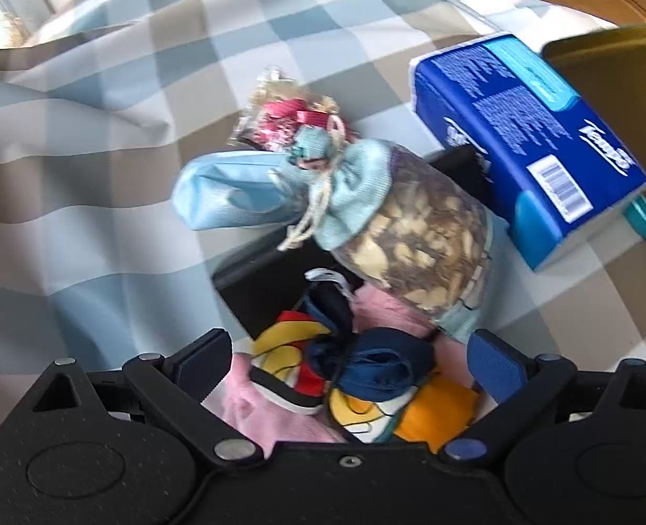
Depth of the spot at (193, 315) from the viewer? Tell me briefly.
From the viewpoint of this photo, the spot at (193, 315) is 246 millimetres away.
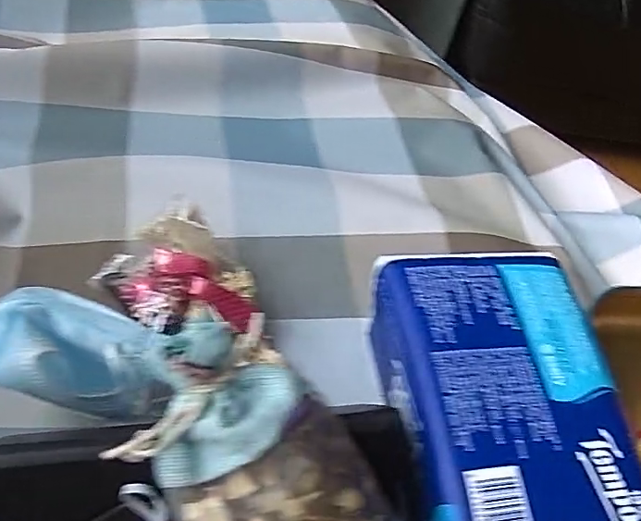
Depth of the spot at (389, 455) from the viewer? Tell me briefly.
From the viewpoint of this photo, the spot at (389, 455) is 251 millimetres away.
